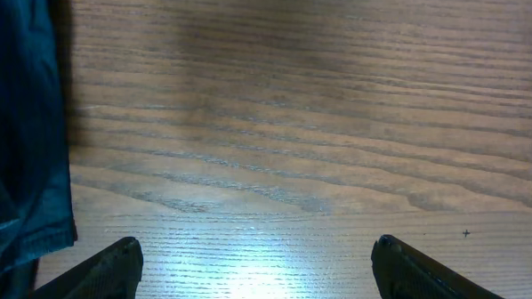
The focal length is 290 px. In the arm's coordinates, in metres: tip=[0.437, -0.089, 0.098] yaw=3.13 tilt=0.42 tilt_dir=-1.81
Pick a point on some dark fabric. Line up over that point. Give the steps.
Dark fabric: pixel (21, 211)
Where the gripper would land: (241, 190)
Offset right in the picture ~ -0.125 m
Offset up in the picture ~ -0.006 m
Picture right, in the arm's axes = (cos(yaw), sin(yaw)) = (cos(3.13), sin(3.13)) = (-1.000, 0.012)
Picture up, in the arm's axes = (-sin(yaw), cos(yaw)) = (-0.012, -1.000)
Move = offset right * picture right + offset up * picture up = -0.125 * (-1.000, 0.012) + (-0.006) * (-0.012, -1.000) = (0.125, 0.005) m
Target = tip + move = (0.437, -0.089) + (0.125, 0.005) = (0.562, -0.084) m
Length of the move = sqrt(0.125**2 + 0.005**2) = 0.125 m
Lined up before the move (within 0.02 m)? 0.125 >= 0.02, so no
